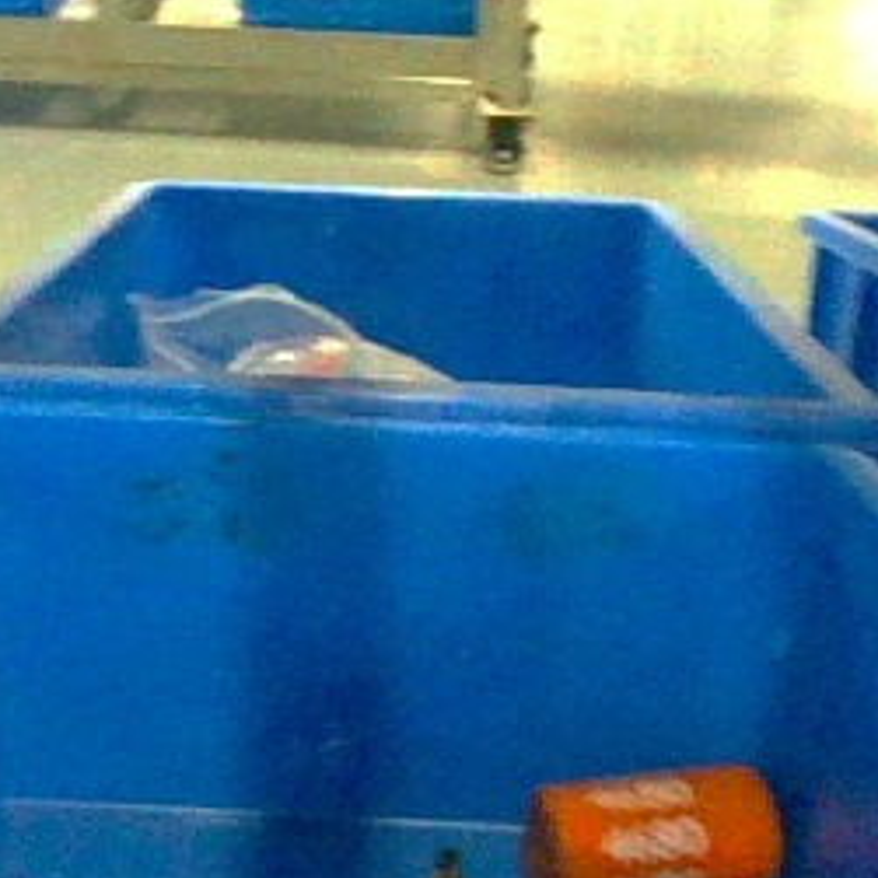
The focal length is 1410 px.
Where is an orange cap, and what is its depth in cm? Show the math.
Pixel: (655, 841)
Edges: (527, 855), (780, 825)
Apparent size = sqrt((780 - 527)^2 + (855 - 825)^2) = 255 px
True size ≈ 8.6 cm
Distance = focal length * true size / apparent size = 1410 * 8.6 / 255 = 47.6 cm
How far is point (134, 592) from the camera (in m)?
0.495
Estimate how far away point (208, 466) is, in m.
0.477
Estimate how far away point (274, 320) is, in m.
0.718
